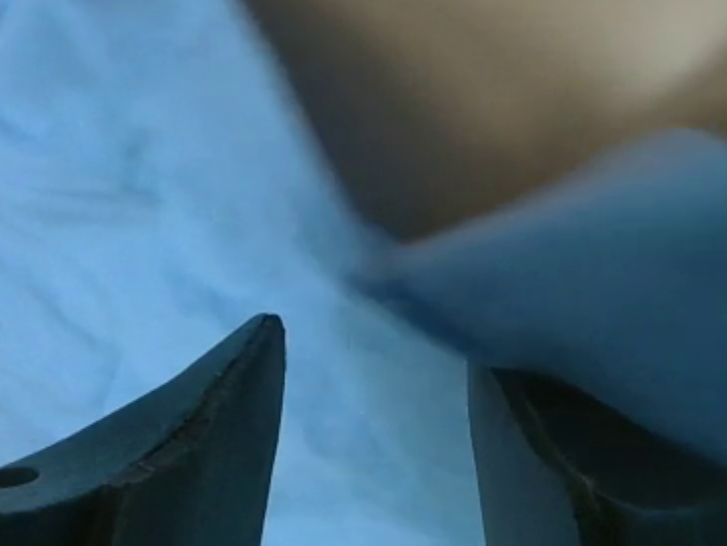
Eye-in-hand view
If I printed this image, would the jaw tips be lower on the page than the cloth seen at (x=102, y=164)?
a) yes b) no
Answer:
a
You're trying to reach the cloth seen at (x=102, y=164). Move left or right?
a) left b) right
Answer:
a
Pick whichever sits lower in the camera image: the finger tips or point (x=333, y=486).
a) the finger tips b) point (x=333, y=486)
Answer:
b
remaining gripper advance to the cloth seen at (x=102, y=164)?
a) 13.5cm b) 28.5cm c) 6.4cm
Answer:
c
